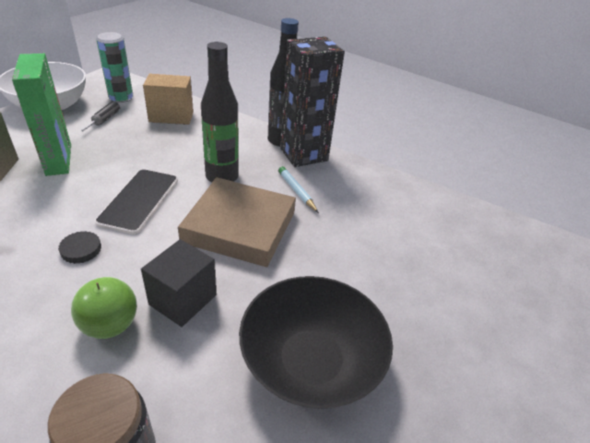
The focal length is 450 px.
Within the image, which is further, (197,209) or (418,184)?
(418,184)

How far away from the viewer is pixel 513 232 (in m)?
0.756

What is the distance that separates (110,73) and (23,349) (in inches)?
24.30

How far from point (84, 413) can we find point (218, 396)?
0.509 feet

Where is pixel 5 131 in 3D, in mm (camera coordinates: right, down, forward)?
(-484, -150, 756)

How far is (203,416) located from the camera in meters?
0.484

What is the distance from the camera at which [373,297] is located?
0.626m

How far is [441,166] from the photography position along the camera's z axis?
258.5cm

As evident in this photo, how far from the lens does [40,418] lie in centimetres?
47.0

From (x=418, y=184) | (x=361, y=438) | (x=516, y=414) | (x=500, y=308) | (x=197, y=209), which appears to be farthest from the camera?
(x=418, y=184)

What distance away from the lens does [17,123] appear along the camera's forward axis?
89.2 centimetres

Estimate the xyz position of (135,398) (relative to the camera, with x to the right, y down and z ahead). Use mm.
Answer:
(-140, 154, 395)

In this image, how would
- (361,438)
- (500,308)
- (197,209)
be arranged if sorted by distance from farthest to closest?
(197,209), (500,308), (361,438)

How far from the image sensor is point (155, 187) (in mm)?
759

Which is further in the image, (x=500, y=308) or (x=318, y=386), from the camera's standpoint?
(x=500, y=308)

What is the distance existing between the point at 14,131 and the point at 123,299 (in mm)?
553

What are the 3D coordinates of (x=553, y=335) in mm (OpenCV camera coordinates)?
(343, 151, 601)

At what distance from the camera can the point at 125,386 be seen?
40.3 centimetres

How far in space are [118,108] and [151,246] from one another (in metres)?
0.418

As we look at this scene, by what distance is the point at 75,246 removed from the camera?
0.639 m

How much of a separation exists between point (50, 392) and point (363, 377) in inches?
13.53

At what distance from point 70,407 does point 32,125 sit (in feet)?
1.641

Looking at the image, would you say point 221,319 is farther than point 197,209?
No
